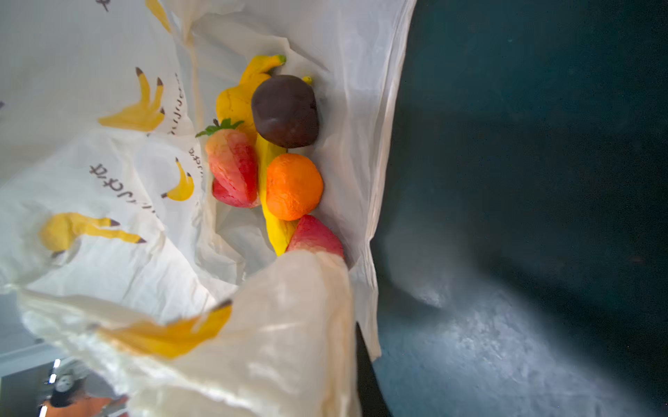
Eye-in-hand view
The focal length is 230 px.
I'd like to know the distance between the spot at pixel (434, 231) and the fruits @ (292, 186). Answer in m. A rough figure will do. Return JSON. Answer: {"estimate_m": 0.11}
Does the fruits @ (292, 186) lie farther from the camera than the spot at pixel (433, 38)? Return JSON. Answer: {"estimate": true}
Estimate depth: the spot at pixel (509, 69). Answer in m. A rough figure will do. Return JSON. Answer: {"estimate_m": 0.11}
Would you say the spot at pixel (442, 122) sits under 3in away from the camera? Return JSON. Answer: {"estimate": false}
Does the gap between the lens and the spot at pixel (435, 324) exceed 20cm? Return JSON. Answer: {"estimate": false}
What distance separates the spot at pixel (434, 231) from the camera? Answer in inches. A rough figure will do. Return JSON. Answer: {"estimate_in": 6}
